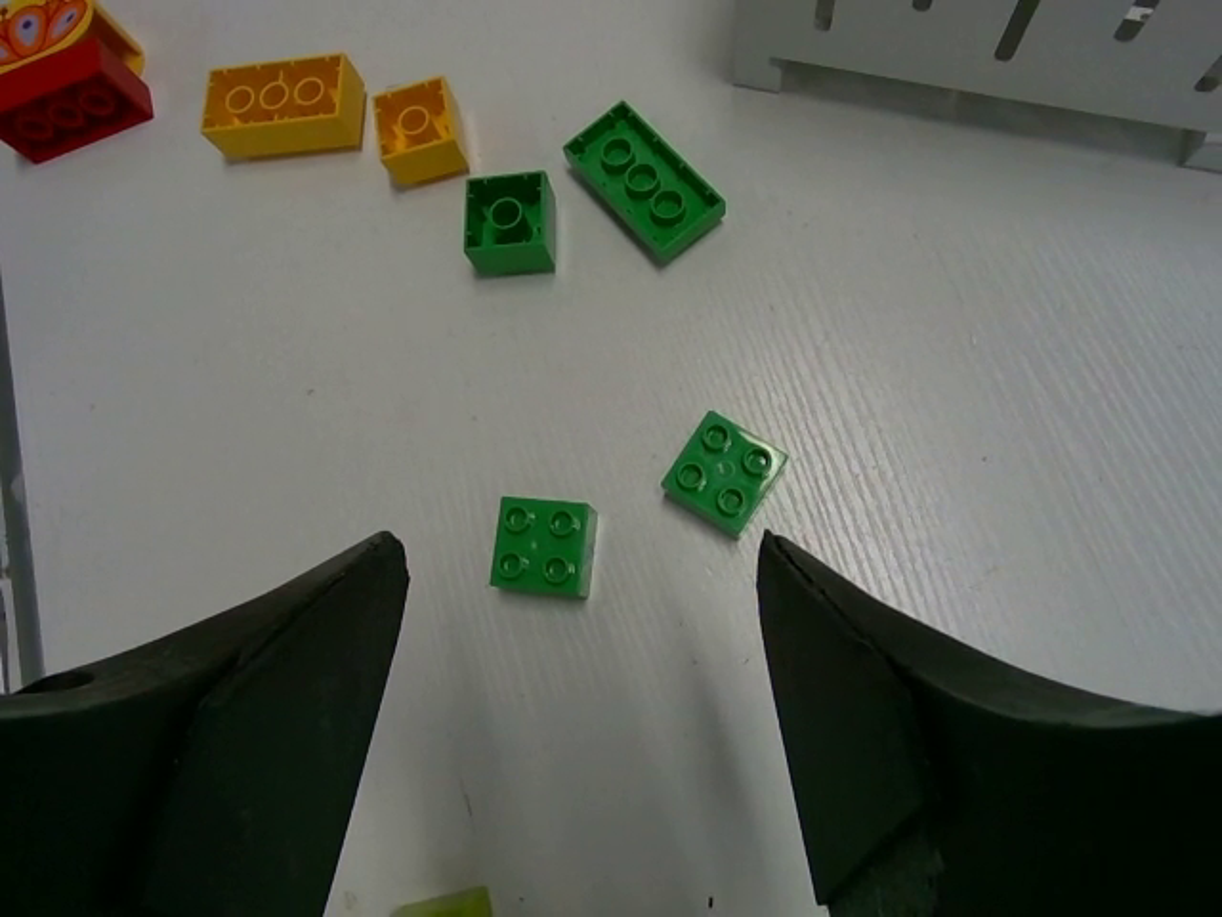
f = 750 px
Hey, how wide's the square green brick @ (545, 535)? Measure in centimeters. Around 3.4 centimeters across.
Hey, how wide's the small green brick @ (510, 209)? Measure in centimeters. Around 3.5 centimeters across.
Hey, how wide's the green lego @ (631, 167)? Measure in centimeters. Around 3.4 centimeters across.
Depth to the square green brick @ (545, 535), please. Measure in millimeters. The depth is 257 millimeters.
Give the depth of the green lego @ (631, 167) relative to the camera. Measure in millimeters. Its depth is about 294 millimeters.
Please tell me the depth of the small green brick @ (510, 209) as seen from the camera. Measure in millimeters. 291 millimeters, roughly.
